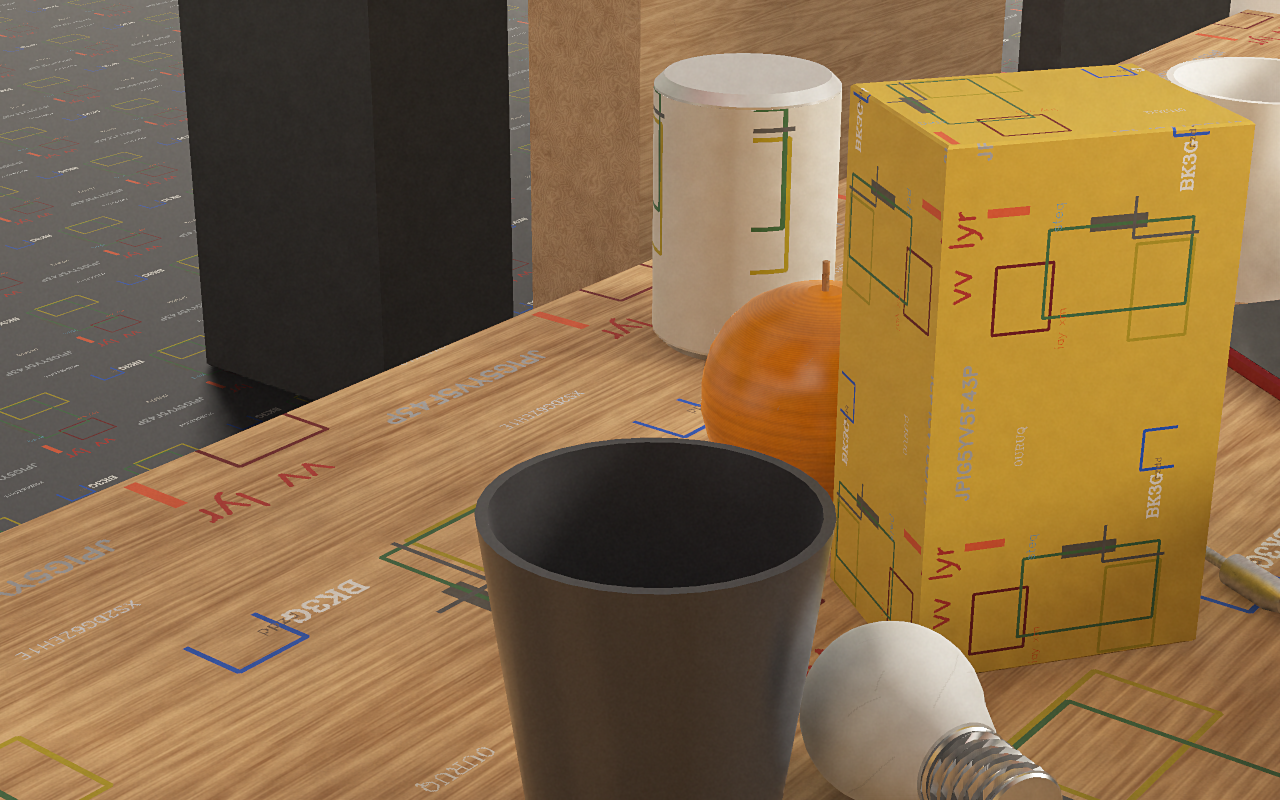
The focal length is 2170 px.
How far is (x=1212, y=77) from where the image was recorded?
3.190 feet

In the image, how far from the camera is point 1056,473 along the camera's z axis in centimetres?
61.9

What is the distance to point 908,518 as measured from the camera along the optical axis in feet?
2.048

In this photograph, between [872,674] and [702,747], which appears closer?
[702,747]

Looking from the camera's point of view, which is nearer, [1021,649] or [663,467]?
[663,467]

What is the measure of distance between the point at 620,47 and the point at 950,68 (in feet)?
1.805

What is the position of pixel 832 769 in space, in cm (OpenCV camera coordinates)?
(4.9, 9.5, 55.8)

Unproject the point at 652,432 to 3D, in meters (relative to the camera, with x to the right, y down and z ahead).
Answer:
(0.005, 0.012, 0.802)

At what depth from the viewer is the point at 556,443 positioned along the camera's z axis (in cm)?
79.2

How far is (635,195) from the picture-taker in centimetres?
191.2

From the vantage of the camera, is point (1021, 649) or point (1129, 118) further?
point (1021, 649)

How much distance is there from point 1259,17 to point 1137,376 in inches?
35.63

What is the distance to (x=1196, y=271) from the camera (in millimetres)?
607

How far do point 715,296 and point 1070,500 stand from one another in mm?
256

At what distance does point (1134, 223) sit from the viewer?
1.954 feet

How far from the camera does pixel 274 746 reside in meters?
0.600

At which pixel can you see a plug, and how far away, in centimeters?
[1247,579], 67.6 centimeters

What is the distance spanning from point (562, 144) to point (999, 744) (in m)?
1.453

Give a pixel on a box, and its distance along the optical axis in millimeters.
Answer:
(1034, 356), 602 millimeters
